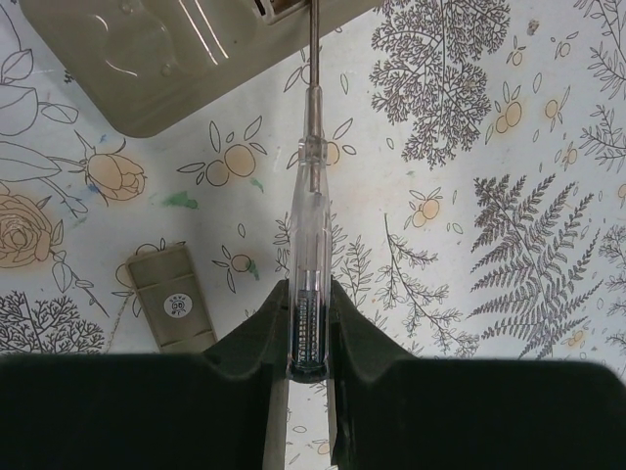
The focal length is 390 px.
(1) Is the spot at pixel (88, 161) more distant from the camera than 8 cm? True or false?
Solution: true
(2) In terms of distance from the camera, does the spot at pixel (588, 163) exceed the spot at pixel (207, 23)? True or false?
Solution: true
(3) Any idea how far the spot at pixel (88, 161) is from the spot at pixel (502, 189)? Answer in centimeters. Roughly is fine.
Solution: 19 cm
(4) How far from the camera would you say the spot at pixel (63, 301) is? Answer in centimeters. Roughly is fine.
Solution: 14 cm
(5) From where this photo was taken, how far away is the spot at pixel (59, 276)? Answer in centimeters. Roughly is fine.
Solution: 14 cm
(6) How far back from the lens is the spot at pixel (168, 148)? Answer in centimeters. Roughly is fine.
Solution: 14 cm
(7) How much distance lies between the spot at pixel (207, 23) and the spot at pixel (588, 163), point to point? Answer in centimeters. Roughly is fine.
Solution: 21 cm
